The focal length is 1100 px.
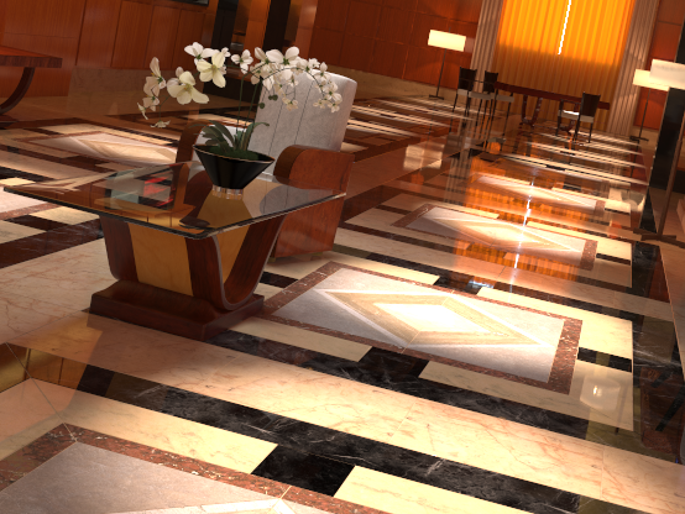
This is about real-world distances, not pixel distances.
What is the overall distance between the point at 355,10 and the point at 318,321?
71.4 feet

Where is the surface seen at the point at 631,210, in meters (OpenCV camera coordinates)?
(2.80, -0.44, 10.50)

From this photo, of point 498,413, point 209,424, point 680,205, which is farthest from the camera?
point 680,205

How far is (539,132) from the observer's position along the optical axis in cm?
1957

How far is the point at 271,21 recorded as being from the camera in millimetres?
14149

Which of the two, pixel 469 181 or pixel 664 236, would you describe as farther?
pixel 469 181

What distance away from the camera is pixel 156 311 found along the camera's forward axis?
414 centimetres

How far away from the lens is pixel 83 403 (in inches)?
131

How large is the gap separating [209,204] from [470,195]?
5.57m

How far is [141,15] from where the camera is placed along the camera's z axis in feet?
41.5

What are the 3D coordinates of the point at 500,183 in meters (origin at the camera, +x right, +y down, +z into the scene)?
(1.55, -0.72, 10.70)

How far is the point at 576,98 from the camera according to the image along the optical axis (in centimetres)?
1992

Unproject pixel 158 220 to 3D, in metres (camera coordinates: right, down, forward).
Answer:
(-0.60, -0.12, 3.63)

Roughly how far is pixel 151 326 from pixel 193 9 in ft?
34.7

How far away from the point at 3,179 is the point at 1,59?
2.21 metres

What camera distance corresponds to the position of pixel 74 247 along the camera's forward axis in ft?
16.8

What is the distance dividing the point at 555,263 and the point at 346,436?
3807 mm

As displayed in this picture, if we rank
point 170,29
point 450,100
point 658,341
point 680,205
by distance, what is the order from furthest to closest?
point 450,100 > point 170,29 > point 680,205 > point 658,341

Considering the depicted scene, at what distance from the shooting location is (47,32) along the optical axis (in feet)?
34.4

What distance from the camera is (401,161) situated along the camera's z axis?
11004 mm

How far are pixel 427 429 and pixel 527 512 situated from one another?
0.58 metres

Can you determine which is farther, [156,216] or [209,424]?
[156,216]

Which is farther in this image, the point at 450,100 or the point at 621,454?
the point at 450,100
